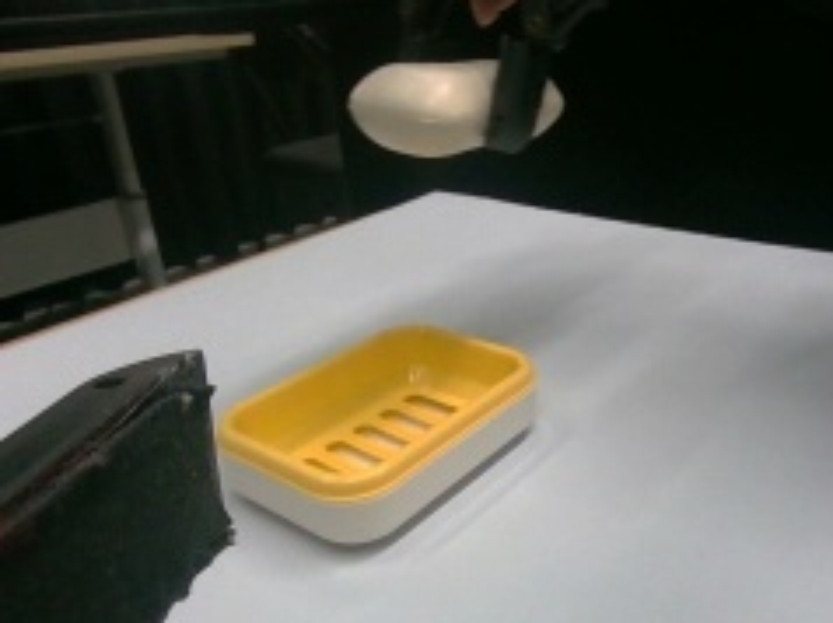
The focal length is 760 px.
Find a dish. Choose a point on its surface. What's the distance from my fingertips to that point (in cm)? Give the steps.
Where the fingertips would meet: pixel (583, 407), depth ≈ 11.4 cm
Dish: pixel (379, 421), depth ≈ 37.1 cm
Forward = object depth − fingertip depth = 37.1 − 11.4 = 25.7 cm
Right of the fingertips ≈ -7.7 cm
Down from the fingertips ≈ 2.4 cm
Distance = √(forward² + right² + down²) = √(25.7² + (-7.7)² + 2.4²) = 26.9 cm
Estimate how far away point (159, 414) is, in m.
0.081
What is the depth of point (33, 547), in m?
0.063
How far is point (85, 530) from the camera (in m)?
0.069
